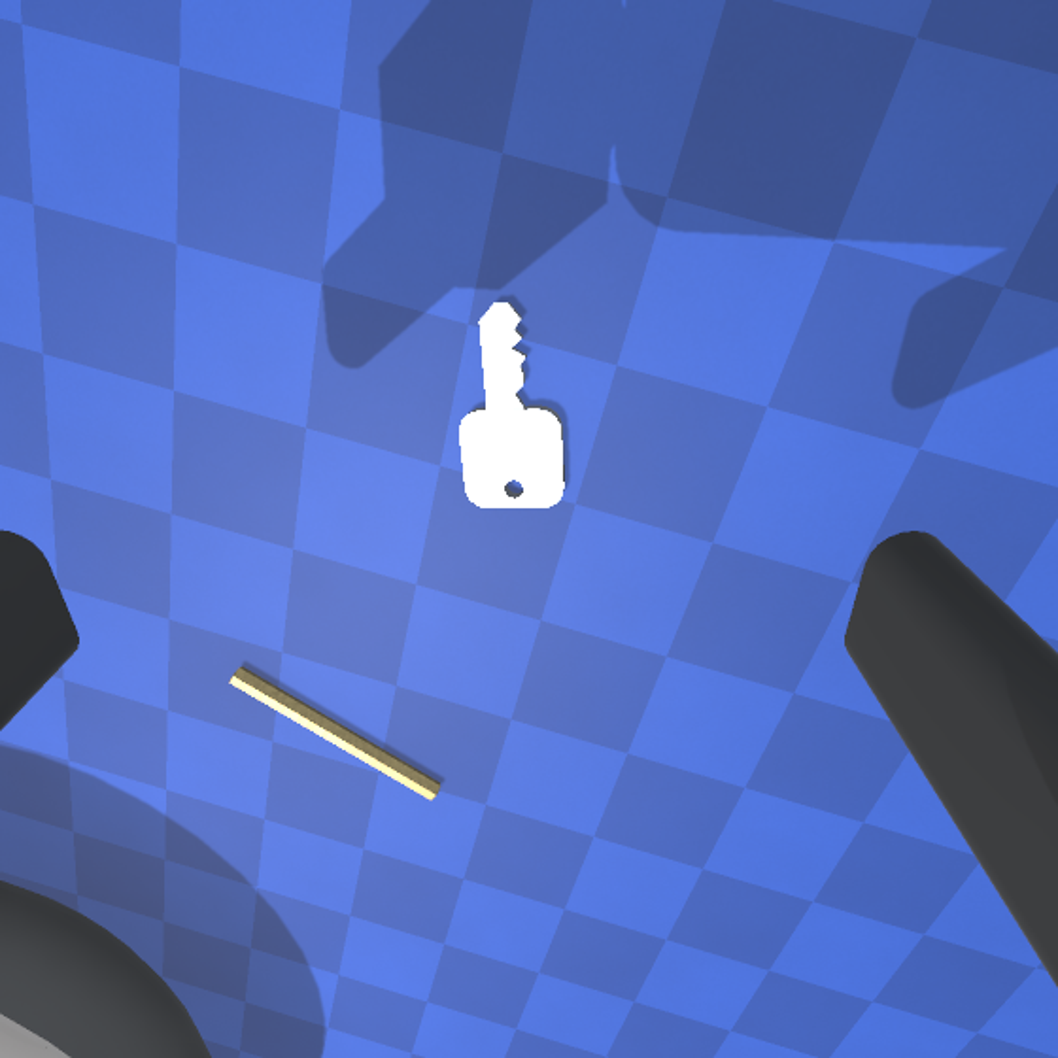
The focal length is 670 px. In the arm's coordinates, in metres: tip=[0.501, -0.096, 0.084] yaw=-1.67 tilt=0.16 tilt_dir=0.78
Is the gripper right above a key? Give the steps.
Key: at (509, 427)
Going straight down, the gripper lands at: (523, 457)
Error right in the picture ≈ -0.003 m
Error up in the picture ≈ 0.006 m
Picture right, in the arm's axes = (cos(yaw), sin(yaw)) = (cos(-1.67), sin(-1.67)) = (-0.099, -0.995)
Picture up, in the arm's axes = (-sin(yaw), cos(yaw)) = (0.995, -0.099)
Move = error right * picture right + error up * picture up = -0.003 * (-0.099, -0.995) + 0.006 * (0.995, -0.099) = (0.006, 0.002) m
Goal = tip + move = (0.501, -0.096) + (0.006, 0.002) = (0.507, -0.094) m
Length of the move = sqrt(0.006^2 + 0.002^2) = 0.006 m
Lined up (within 0.02 m)? 0.006 < 0.02, so yes
